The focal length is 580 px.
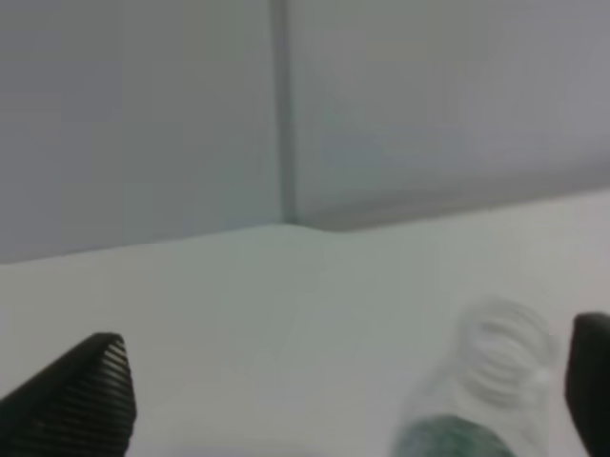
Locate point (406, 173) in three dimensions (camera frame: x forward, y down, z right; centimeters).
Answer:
(56.0, -4.8, 9.9)

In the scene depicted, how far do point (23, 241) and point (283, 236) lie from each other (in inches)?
7.95

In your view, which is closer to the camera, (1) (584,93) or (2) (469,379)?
(2) (469,379)

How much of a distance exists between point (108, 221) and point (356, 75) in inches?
9.39

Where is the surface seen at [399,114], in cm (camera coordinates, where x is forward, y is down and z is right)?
(51.6, -9.7, 8.5)

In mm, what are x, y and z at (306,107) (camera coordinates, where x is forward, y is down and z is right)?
(487, -98, 2)

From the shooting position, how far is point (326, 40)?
0.454 metres

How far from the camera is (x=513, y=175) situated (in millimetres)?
593

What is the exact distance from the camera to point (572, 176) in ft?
1.995

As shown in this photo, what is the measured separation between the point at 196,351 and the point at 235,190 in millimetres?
181

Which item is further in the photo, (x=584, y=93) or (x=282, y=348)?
(x=584, y=93)

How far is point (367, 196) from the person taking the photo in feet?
1.802

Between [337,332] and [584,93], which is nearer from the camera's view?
[337,332]

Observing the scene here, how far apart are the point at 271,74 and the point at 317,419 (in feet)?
0.868

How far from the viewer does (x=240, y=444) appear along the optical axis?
318 mm

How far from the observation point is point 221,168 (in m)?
0.497

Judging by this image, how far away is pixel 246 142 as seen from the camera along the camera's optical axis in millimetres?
489

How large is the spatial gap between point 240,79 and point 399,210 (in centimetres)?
19.7

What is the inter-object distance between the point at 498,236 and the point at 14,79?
40.4 cm

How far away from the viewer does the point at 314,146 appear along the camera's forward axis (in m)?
0.514

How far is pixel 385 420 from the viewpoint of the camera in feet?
1.110
